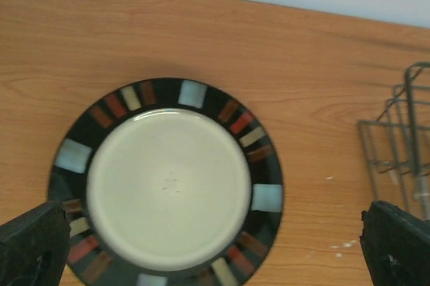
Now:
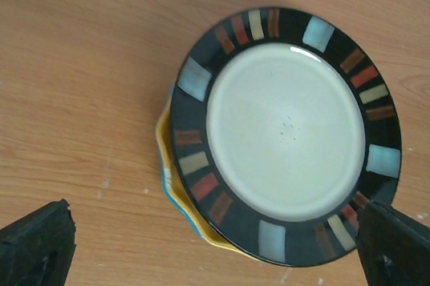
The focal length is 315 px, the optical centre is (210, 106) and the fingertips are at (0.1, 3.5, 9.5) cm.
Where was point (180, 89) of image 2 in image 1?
[58, 167]
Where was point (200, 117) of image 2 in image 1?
[79, 187]
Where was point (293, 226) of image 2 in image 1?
[175, 275]
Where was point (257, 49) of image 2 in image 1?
[136, 118]
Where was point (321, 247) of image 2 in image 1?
out of view
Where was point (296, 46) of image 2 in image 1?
[175, 108]
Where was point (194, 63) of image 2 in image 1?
[72, 142]
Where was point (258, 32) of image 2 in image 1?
[134, 103]
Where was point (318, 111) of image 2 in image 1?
[201, 162]
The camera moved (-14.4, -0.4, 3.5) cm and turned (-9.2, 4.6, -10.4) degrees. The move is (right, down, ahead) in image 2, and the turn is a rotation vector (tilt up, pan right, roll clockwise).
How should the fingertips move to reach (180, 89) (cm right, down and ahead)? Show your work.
In image 1: (58, 167)
Lens distortion: small
With the camera's turn undone = (58, 167) rotated by (9.2, -4.6, 10.4) degrees = (23, 86)
Shift in x = 23 - 180 = -157 px
Pixels from centre = 23 - 210 = -187 px
Depth = (focal length * move right - pixels from centre * move ahead) / shift = (315 * (-14.4) - (-187) * 3.5) / (-157) = (-4536 - (-654.5)) / (-157) = -3881.5 / (-157) = 24.7 cm
Right of the camera = (x - centre x) * depth / focal length = (180 - 210) * 24.7 / 315 = -2.4 cm
Down from the camera = (y - centre y) * depth / focal length = (89 - 106) * 24.7 / 315 = -1.3 cm
From the fingertips = (right, down, depth) - fingertips = (-2.4, -1.3, 24.7) - (0.1, 3.5, 9.5) = (-2.5, -4.8, 15.2) cm
Between the fingers? no
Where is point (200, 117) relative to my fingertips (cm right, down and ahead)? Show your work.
In image 1: (79, 187)
Lens distortion: small
With the camera's turn undone = (79, 187) rotated by (9.2, -4.6, 10.4) degrees = (43, 110)
Shift in x = 43 - 200 = -157 px
Pixels from centre = 43 - 210 = -167 px
Depth = (focal length * move right - pixels from centre * move ahead) / shift = (315 * (-14.4) - (-167) * 3.5) / (-157) = (-4536 - (-584.5)) / (-157) = -3951.5 / (-157) = 25.2 cm
Right of the camera = (x - centre x) * depth / focal length = (200 - 210) * 25.2 / 315 = -0.8 cm
Down from the camera = (y - centre y) * depth / focal length = (117 - 106) * 25.2 / 315 = 0.9 cm
From the fingertips = (right, down, depth) - fingertips = (-0.8, 0.9, 25.2) - (0.1, 3.5, 9.5) = (-0.9, -2.6, 15.7) cm
Between the fingers? no
